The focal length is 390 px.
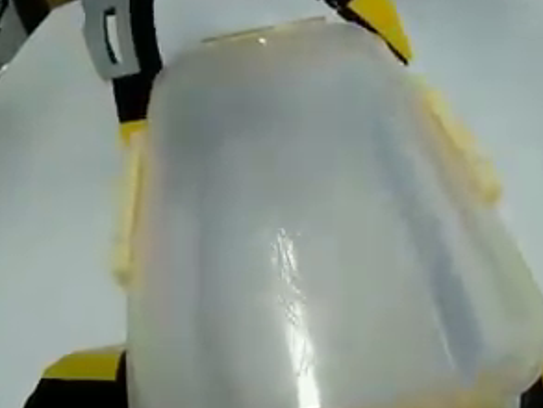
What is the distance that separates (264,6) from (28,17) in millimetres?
2033

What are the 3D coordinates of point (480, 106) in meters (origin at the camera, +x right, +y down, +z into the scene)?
(0.141, -0.066, 0.234)

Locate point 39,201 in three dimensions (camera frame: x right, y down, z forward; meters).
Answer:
(-0.163, 0.000, 0.241)

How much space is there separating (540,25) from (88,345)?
0.462 meters

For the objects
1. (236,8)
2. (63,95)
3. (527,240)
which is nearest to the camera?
(527,240)

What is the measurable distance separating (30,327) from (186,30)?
12.07 inches

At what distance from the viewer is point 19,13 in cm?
163.2

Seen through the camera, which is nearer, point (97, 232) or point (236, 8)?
point (97, 232)

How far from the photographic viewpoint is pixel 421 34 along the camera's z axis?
0.302 meters

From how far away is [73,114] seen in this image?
301 mm

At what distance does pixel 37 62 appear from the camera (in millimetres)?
399

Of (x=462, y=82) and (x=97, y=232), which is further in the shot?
(x=462, y=82)

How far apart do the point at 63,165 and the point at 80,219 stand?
2.43 inches

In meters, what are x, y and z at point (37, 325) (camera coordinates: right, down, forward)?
(-0.130, 0.067, 0.181)

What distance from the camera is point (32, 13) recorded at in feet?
5.479

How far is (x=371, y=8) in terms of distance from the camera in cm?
17.1

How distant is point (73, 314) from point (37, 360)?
34 millimetres

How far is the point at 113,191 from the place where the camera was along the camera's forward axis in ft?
0.765

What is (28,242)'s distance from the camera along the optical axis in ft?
0.719

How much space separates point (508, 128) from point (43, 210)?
1.026 ft

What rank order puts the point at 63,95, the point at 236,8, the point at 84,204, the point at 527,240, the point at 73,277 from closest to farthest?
the point at 527,240 < the point at 73,277 < the point at 84,204 < the point at 63,95 < the point at 236,8

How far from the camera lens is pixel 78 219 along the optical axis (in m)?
0.223
